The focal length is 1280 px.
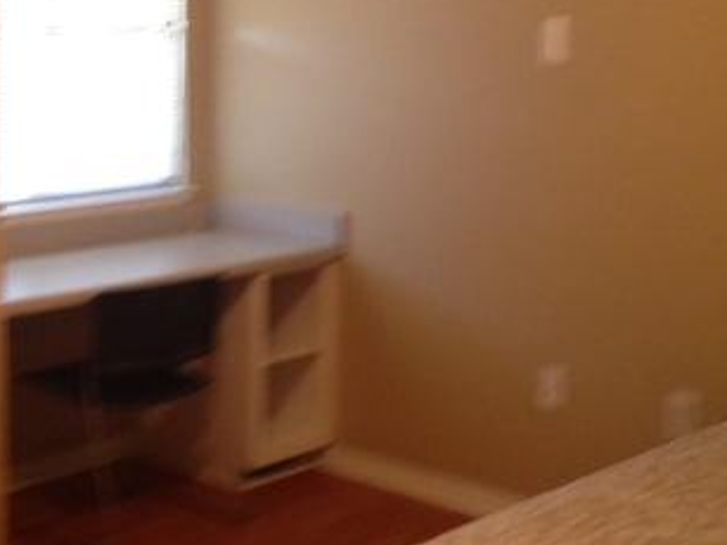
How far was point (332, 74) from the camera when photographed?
4.26 m

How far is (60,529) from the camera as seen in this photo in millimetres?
3857

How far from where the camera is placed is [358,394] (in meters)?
4.40

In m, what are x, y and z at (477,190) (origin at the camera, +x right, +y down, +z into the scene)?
(0.34, -0.25, 3.97)

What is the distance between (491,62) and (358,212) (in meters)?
0.72

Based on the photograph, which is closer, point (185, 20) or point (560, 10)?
point (560, 10)

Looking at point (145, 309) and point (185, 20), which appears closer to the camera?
point (145, 309)

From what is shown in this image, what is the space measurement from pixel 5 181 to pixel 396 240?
127cm

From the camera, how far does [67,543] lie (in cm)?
376

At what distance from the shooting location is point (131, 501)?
13.5 ft

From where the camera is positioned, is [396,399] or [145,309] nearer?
[145,309]

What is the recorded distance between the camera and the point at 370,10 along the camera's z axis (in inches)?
162

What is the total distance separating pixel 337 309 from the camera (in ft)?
14.3

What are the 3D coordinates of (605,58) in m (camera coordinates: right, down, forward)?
(0.67, -0.60, 3.65)

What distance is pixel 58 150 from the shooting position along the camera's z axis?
4.10 meters

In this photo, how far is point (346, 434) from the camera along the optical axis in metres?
4.46

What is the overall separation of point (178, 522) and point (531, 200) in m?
1.46

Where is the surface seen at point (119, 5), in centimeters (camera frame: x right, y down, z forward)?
(-82, -90, 422)

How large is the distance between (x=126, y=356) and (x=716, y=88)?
5.77 feet

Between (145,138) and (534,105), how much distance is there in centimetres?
139

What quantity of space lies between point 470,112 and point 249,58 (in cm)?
94
